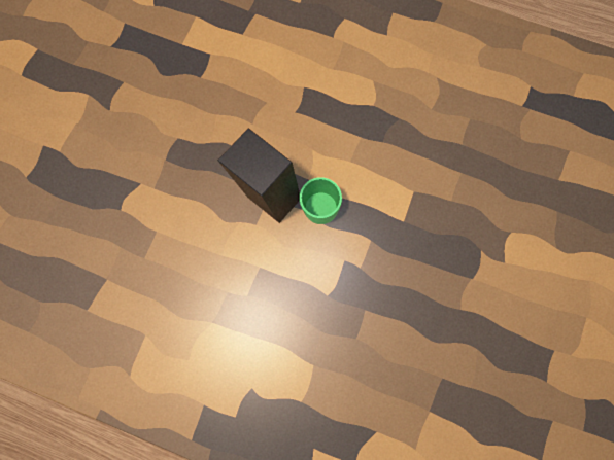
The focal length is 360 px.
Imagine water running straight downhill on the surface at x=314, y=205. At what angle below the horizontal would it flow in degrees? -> 0
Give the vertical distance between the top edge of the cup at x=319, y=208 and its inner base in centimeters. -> 4.9
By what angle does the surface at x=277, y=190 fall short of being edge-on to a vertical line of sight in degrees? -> 0
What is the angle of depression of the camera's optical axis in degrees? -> 80
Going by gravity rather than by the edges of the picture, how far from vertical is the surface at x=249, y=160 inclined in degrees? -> 90
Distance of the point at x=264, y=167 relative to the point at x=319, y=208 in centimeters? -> 13.9
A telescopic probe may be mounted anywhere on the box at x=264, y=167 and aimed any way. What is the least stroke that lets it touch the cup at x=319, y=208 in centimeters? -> 0.4
